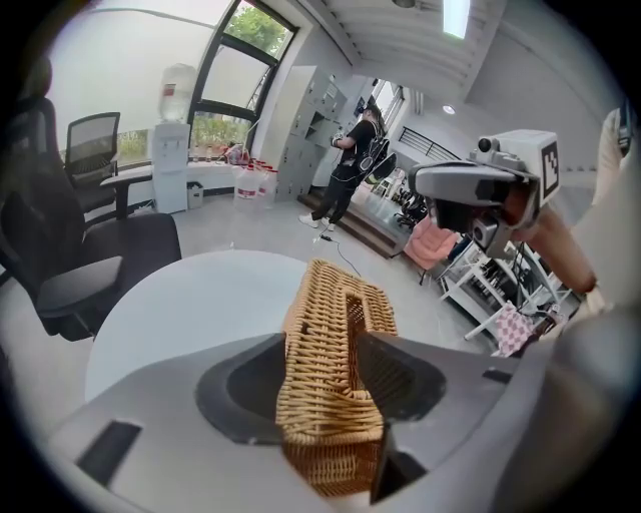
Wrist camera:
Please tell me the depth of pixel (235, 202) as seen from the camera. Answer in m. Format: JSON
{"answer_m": 1.63}
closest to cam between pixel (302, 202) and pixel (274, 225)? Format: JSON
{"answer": "pixel (274, 225)"}
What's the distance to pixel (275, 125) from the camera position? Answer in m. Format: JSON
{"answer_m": 1.55}
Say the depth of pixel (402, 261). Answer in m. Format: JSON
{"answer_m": 2.34}
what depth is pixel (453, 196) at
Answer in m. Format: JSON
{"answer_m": 0.11}
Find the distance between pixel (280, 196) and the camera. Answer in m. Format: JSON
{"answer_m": 2.20}
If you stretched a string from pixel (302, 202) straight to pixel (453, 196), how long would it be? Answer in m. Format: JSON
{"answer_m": 2.65}
